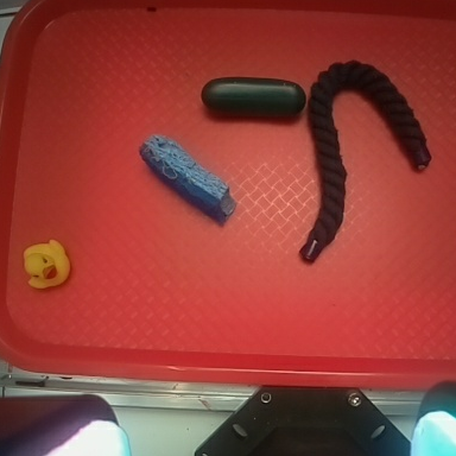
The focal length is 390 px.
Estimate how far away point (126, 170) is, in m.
0.289
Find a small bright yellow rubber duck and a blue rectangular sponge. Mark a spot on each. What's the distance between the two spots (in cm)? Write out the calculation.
Small bright yellow rubber duck: at (48, 265), depth ≈ 26.3 cm
Blue rectangular sponge: at (184, 177), depth ≈ 26.1 cm
Difference in the image plane ≈ 11.1 cm
Depth difference = 26.3 - 26.1 = 0.2 cm
Total distance = √(difference in the image plane² + depth difference²) = √(11.1² + 0.2²) = 11.1 cm
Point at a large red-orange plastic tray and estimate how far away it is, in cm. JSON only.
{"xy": [255, 341], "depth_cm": 27.8}
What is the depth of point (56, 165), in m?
0.291
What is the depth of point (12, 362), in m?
0.266
